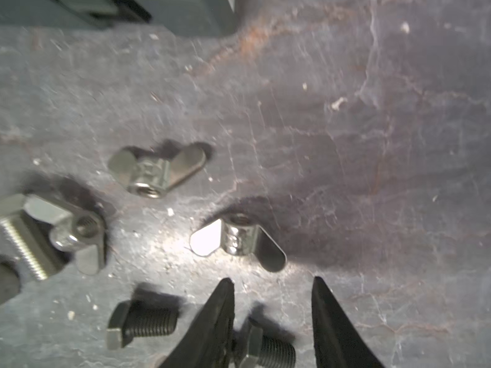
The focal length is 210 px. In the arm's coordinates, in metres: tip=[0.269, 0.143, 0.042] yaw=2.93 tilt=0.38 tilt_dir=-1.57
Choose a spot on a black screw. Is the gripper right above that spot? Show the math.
Black screw: pixel (267, 349)
Where the gripper would land: (274, 259)
Offset right in the picture ≈ -0.004 m
Offset up in the picture ≈ -0.045 m
Picture right, in the arm's axes = (cos(yaw), sin(yaw)) = (cos(2.93), sin(2.93)) = (-0.978, 0.210)
Picture up, in the arm's axes = (-sin(yaw), cos(yaw)) = (-0.210, -0.978)
Move = offset right · picture right + offset up · picture up = -0.004 · (-0.978, 0.210) + (-0.045) · (-0.210, -0.978) = (0.013, 0.043) m
Target = tip + move = (0.269, 0.143) + (0.013, 0.043) = (0.282, 0.186) m
Distance to move = √(0.013² + 0.043²) = 0.045 m
Lined up (within 0.02 m)? 0.045 ≥ 0.02, so no
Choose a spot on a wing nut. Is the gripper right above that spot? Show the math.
Wing nut: pixel (238, 241)
Where the gripper would land: (274, 259)
Offset right in the picture ≈ -0.018 m
Offset up in the picture ≈ 0.016 m
Picture right, in the arm's axes = (cos(yaw), sin(yaw)) = (cos(2.93), sin(2.93)) = (-0.978, 0.210)
Picture up, in the arm's axes = (-sin(yaw), cos(yaw)) = (-0.210, -0.978)
Move = offset right · picture right + offset up · picture up = -0.018 · (-0.978, 0.210) + 0.016 · (-0.210, -0.978) = (0.014, -0.019) m
Target = tip + move = (0.269, 0.143) + (0.014, -0.019) = (0.283, 0.124) m
Distance to move = √(0.014² + (-0.019)²) = 0.024 m
Lined up (within 0.02 m)? 0.024 ≥ 0.02, so no
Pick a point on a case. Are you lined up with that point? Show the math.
Case: pixel (180, 15)
Where the gripper would land: (274, 259)
Offset right in the picture ≈ -0.037 m
Offset up in the picture ≈ 0.112 m
Picture right, in the arm's axes = (cos(yaw), sin(yaw)) = (cos(2.93), sin(2.93)) = (-0.978, 0.210)
Picture up, in the arm's axes = (-sin(yaw), cos(yaw)) = (-0.210, -0.978)
Move = offset right · picture right + offset up · picture up = -0.037 · (-0.978, 0.210) + 0.112 · (-0.210, -0.978) = (0.013, -0.117) m
Target = tip + move = (0.269, 0.143) + (0.013, -0.117) = (0.282, 0.026) m
Distance to move = √(0.013² + (-0.117)²) = 0.118 m
Lined up (within 0.02 m)? 0.118 ≥ 0.02, so no
